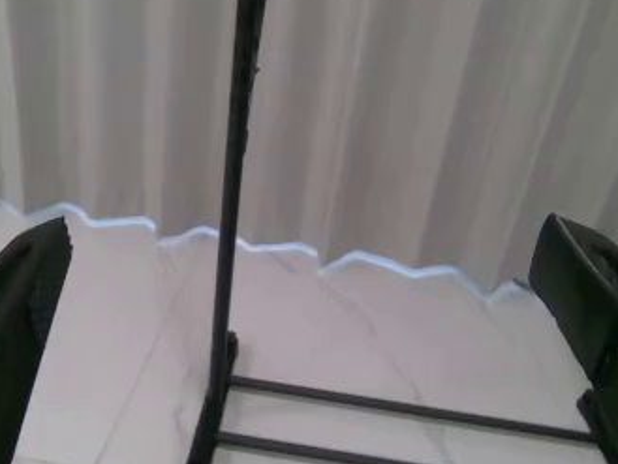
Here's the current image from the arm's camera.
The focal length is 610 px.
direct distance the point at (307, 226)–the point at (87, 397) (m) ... 0.73
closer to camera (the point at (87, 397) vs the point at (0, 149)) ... point at (87, 397)
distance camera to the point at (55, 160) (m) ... 1.51
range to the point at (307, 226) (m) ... 1.55
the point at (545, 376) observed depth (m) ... 1.29
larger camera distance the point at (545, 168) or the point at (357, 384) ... point at (545, 168)
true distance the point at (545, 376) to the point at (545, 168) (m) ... 0.47
